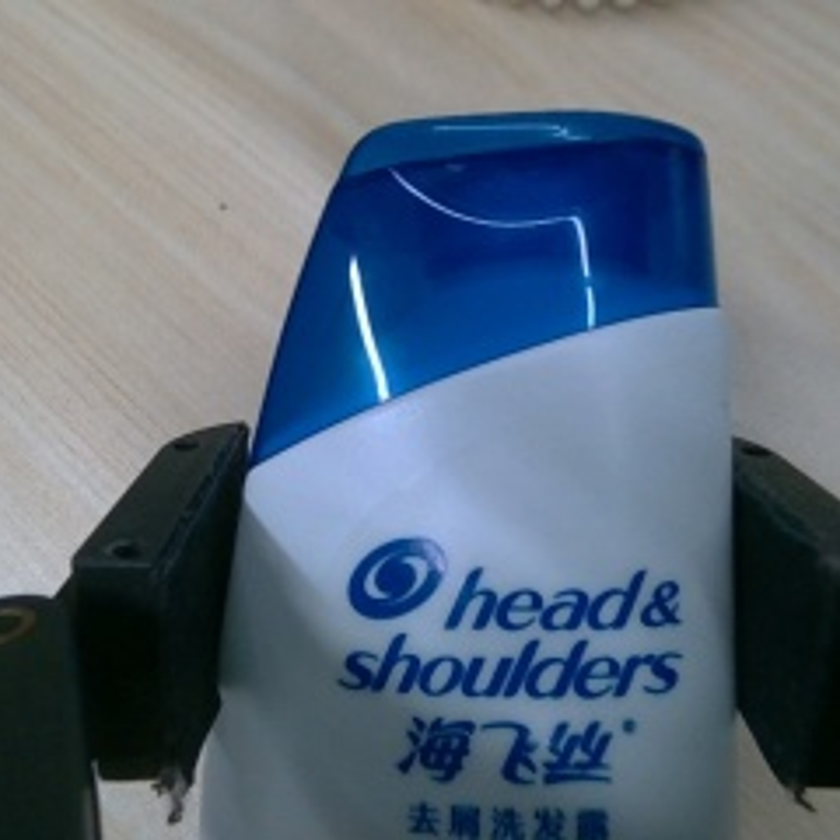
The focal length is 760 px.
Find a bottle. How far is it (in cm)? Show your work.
Pixel: (481, 673)
Edges: (250, 476), (729, 476)
Apparent span = 729 - 250 = 479 px
True span ≈ 5.1 cm
Distance from the camera = focal length * true span / apparent span = 760 * 5.1 / 479 = 8.1 cm
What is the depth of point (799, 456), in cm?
13.0
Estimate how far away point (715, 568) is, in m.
0.08
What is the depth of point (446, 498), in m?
0.08
